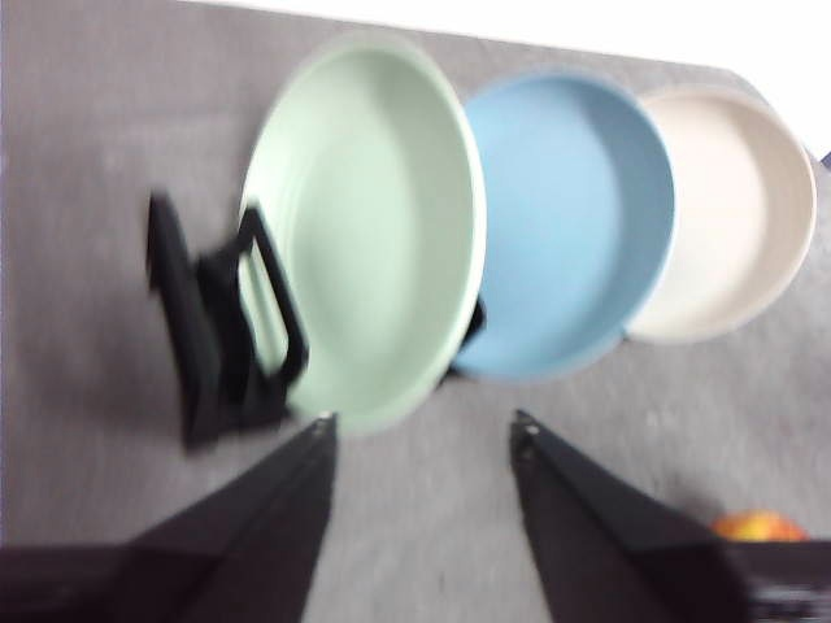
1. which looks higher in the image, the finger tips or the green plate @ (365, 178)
the green plate @ (365, 178)
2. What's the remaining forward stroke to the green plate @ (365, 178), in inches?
9.0 inches
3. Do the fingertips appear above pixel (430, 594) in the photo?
yes
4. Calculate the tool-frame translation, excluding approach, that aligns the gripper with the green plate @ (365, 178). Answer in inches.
1.4 inches left, then 1.0 inches up
